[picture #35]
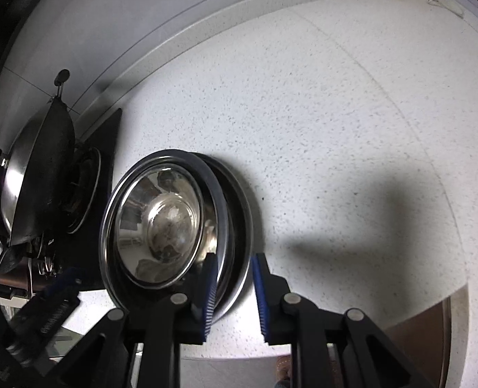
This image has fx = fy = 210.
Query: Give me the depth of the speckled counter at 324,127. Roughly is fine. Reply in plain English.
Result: From the lens, the speckled counter at 324,127 is about 21cm away.
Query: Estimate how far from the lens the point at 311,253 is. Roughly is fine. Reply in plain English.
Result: The depth at the point at 311,253 is 17cm.
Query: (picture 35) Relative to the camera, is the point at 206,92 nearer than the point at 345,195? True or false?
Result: False
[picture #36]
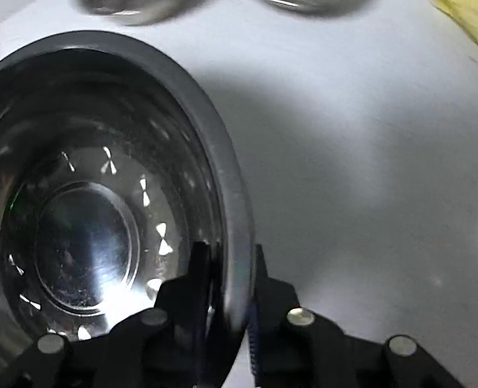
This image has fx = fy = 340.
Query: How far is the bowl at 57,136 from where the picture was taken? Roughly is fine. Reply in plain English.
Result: Relative to the camera, the bowl at 57,136 sits at a depth of 14cm.
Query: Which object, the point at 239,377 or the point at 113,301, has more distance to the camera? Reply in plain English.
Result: In terms of distance to the camera, between the point at 239,377 and the point at 113,301 the larger belongs to the point at 239,377.
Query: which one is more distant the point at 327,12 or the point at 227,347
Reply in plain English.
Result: Between the point at 327,12 and the point at 227,347, the one lying at greater depth is the point at 327,12.
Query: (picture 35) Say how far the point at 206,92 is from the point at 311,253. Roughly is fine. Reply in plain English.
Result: The distance separating the point at 206,92 and the point at 311,253 is roughly 27cm.
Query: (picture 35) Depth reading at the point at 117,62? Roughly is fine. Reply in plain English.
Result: The photo places the point at 117,62 at a depth of 34cm.
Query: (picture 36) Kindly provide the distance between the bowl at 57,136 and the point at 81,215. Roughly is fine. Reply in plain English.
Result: The actual distance between the bowl at 57,136 and the point at 81,215 is close to 4cm.
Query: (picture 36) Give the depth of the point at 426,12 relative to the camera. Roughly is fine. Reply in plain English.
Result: The point at 426,12 lies at roughly 24cm from the camera.
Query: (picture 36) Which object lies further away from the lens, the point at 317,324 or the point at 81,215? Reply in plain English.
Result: Between the point at 317,324 and the point at 81,215, the more distant from the lens is the point at 81,215.
